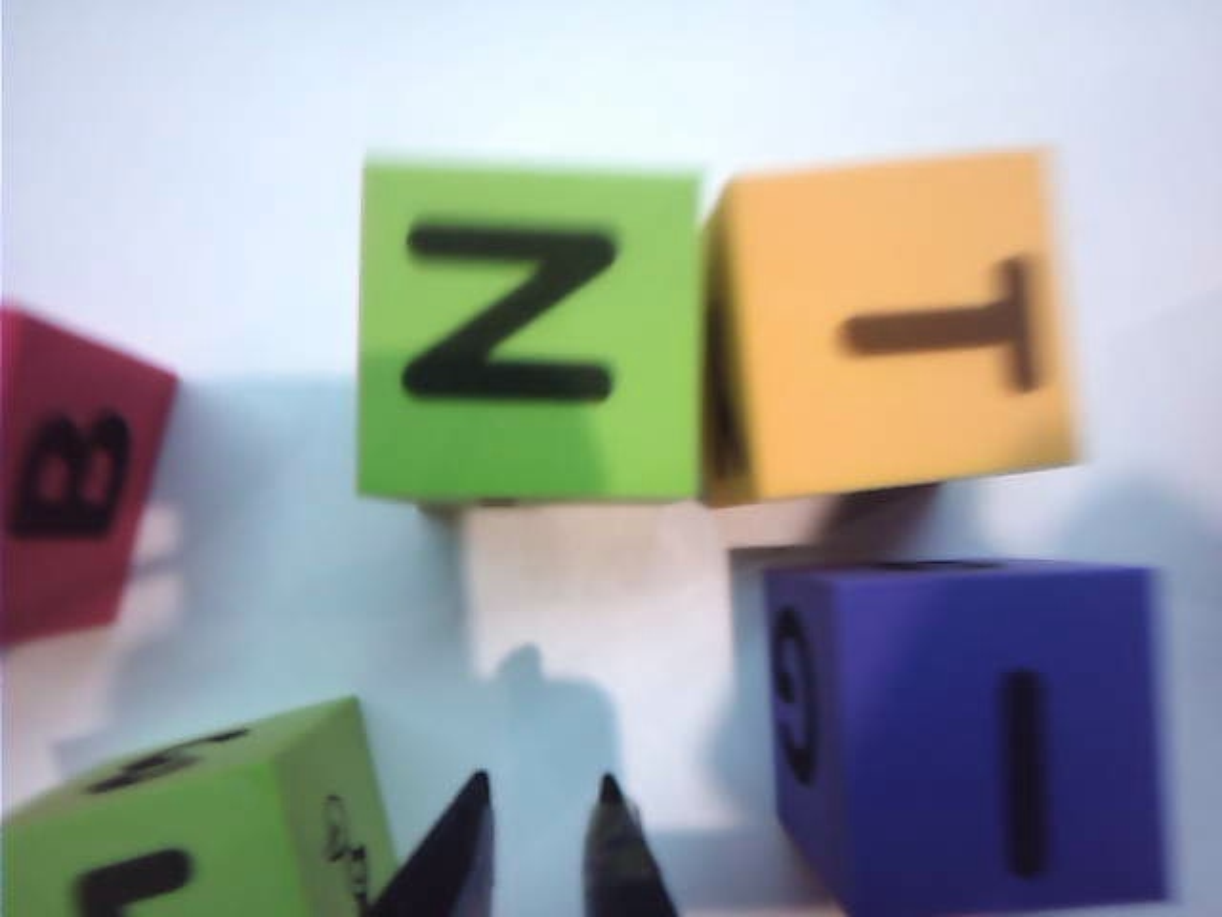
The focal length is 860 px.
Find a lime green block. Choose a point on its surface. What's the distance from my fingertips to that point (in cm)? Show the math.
Where the fingertips would meet: pixel (542, 808), depth: about 9.5 cm
Lime green block: pixel (596, 421), depth: about 12.8 cm
Ahead = object depth - fingertip depth = 12.8 - 9.5 = 3.3 cm
Right of the fingertips: about 0.5 cm
Down from the fingertips: about -4.4 cm
Total distance = sqrt(ahead^2 + right^2 + down^2) = sqrt(3.3^2 + 0.5^2 + (-4.4)^2) = 5.5 cm
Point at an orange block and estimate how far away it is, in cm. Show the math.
Position in the image: (884, 306)
Edge pixels: (864, 167), (892, 483)
Span in pixels = sqrt((892 - 864)^2 + (483 - 167)^2) = 317 px
Real span: about 4.8 cm
Distance = focal length * real span / span in pixels = 860 * 4.8 / 317 = 13.0 cm
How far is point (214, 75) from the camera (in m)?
0.177
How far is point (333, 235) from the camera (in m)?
0.177
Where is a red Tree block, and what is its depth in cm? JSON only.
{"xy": [83, 405], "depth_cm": 14.4}
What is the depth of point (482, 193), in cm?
12.8
